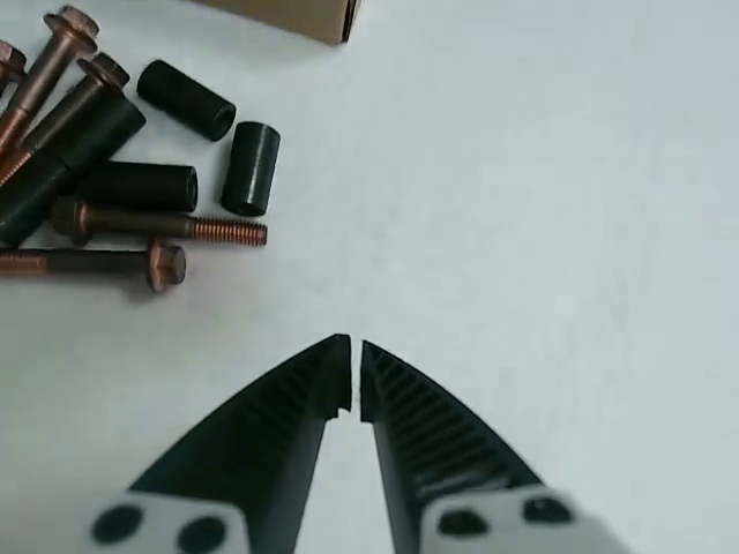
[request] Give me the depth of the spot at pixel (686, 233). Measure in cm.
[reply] Around 23.9 cm.
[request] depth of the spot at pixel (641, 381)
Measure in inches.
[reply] Estimated at 8.7 in.
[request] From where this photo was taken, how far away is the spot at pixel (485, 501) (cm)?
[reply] Around 7.8 cm.
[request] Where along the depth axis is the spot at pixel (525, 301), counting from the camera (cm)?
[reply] Roughly 22.0 cm.
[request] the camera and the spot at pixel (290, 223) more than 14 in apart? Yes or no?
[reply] no
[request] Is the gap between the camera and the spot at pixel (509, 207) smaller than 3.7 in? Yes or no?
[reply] no
